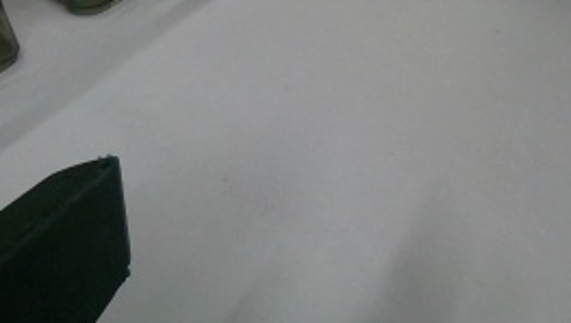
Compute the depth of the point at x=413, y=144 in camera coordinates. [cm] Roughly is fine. 18 cm
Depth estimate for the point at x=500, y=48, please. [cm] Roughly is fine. 23 cm
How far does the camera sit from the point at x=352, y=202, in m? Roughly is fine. 0.16 m
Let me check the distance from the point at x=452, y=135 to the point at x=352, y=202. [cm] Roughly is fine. 6 cm
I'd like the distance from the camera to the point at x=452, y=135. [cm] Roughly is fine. 19 cm
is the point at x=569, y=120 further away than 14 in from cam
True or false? false
